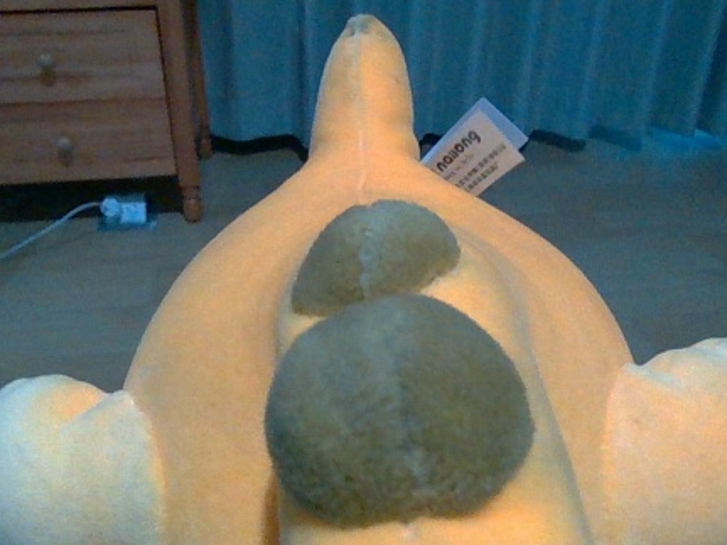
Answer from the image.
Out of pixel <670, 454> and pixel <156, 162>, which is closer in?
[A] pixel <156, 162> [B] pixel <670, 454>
[B] pixel <670, 454>

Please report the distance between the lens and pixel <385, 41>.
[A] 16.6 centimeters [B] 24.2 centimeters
[B] 24.2 centimeters

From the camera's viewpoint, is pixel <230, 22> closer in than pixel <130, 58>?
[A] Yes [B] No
[B] No

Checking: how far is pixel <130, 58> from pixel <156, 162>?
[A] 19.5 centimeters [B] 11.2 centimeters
[A] 19.5 centimeters

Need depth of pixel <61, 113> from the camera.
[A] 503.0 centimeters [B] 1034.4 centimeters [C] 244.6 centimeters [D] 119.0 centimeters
[D] 119.0 centimeters

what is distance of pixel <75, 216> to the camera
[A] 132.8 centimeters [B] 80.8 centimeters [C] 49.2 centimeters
[A] 132.8 centimeters

